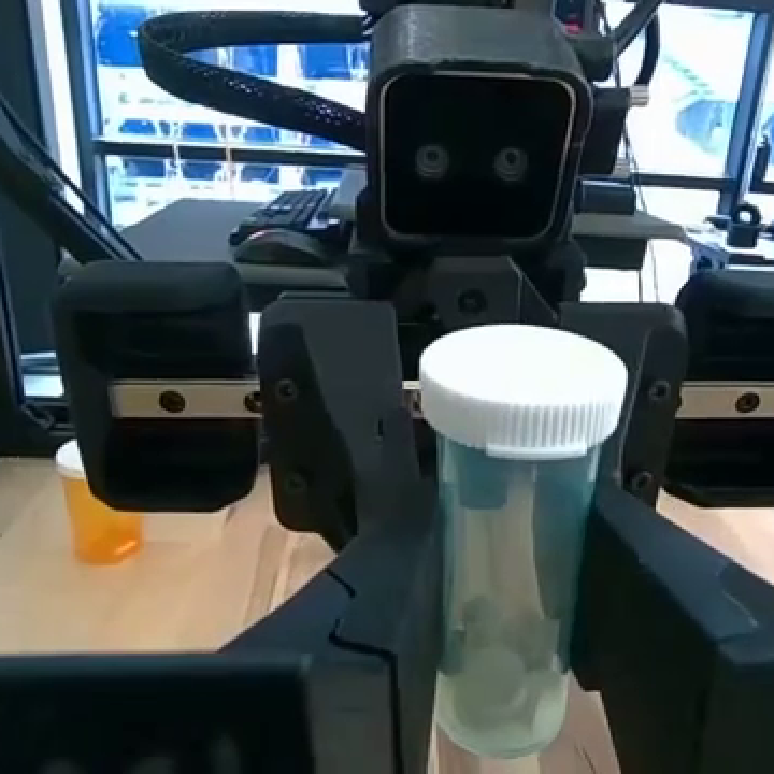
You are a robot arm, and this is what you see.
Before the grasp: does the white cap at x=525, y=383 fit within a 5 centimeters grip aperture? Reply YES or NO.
YES
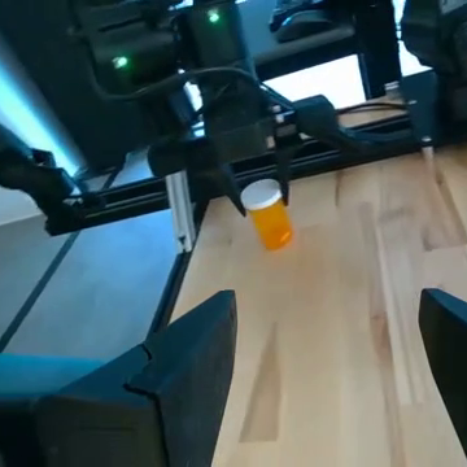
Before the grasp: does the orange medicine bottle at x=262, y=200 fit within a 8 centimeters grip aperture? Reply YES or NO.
YES
